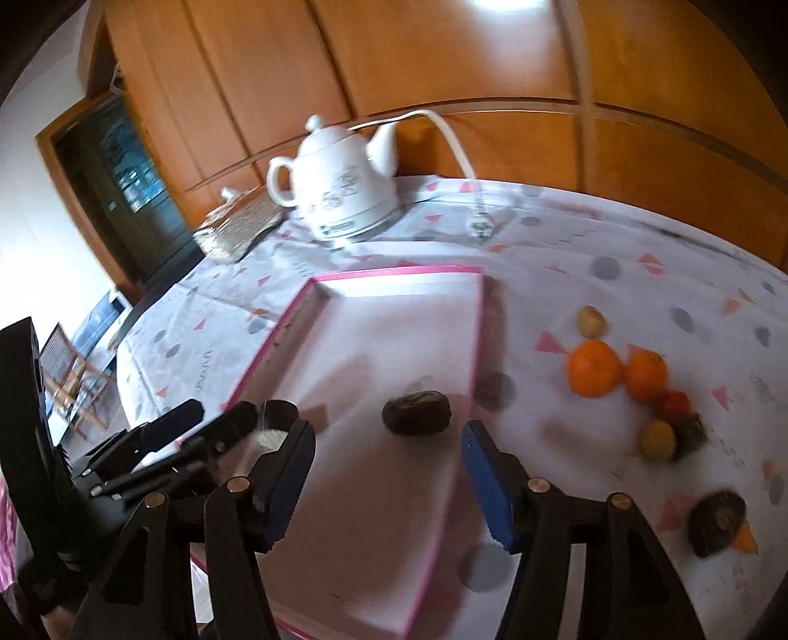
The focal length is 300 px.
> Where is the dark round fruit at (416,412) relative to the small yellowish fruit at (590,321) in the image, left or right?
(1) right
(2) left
2
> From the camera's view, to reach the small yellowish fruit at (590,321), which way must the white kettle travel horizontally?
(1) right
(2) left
1
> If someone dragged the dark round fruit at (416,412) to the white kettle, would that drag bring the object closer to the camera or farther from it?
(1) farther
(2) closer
1
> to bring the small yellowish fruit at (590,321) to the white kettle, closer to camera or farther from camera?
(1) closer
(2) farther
2
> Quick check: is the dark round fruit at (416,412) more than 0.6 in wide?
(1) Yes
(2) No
1
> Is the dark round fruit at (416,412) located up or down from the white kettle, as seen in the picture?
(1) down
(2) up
1
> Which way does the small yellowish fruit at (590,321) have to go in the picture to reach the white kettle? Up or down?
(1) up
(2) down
1
